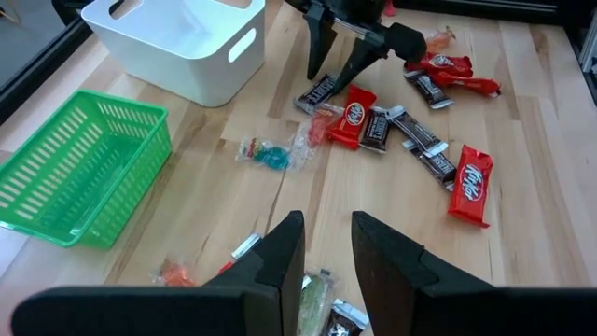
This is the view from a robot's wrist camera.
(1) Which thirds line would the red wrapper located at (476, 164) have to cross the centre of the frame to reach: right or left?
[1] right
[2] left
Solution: 2
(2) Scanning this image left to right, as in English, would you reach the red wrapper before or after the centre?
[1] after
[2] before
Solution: 1
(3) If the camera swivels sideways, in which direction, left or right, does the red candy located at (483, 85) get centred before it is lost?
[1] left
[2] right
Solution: 2
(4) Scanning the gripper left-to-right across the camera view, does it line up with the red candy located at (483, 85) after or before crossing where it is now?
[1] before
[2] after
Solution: 2
